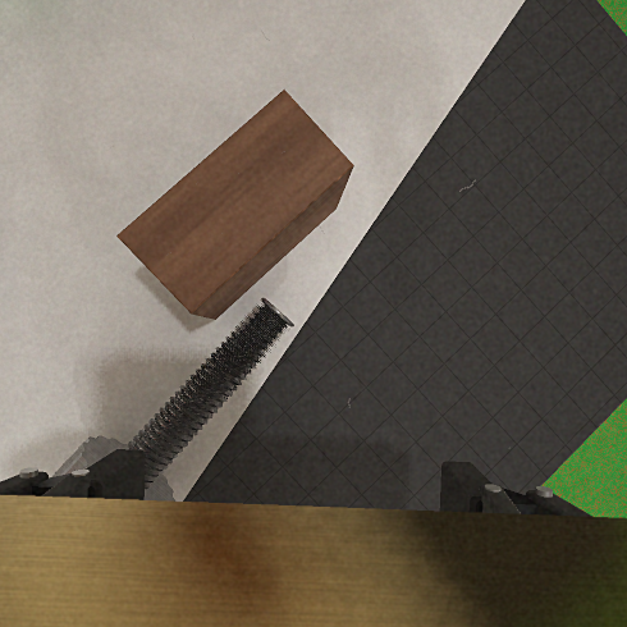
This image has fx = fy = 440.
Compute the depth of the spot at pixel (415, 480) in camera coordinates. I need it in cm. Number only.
22.3
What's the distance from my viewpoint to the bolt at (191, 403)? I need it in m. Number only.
0.189
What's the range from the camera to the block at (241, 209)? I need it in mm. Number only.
165
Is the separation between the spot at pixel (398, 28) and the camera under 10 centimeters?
No.
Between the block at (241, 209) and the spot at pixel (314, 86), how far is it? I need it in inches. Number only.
4.1
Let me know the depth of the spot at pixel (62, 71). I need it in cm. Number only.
22.2
